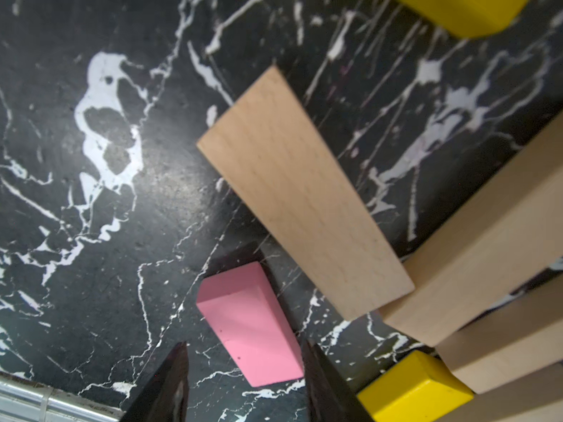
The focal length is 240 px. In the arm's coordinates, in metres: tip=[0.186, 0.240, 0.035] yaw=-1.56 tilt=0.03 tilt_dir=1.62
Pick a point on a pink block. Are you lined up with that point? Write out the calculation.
Pink block: pixel (248, 326)
Going straight down, the gripper lands at: (249, 330)
Offset right in the picture ≈ -0.001 m
Offset up in the picture ≈ 0.003 m
Picture right, in the arm's axes = (cos(yaw), sin(yaw)) = (cos(-1.56), sin(-1.56)) = (0.011, -1.000)
Picture up, in the arm's axes = (-sin(yaw), cos(yaw)) = (1.000, 0.011)
Move = offset right × picture right + offset up × picture up = -0.001 × (0.011, -1.000) + 0.003 × (1.000, 0.011) = (0.003, 0.001) m
Goal = tip + move = (0.186, 0.240) + (0.003, 0.001) = (0.189, 0.241) m
Length of the move = √(0.003² + 0.001²) = 0.003 m
Lined up (within 0.02 m)? 0.003 < 0.02, so yes
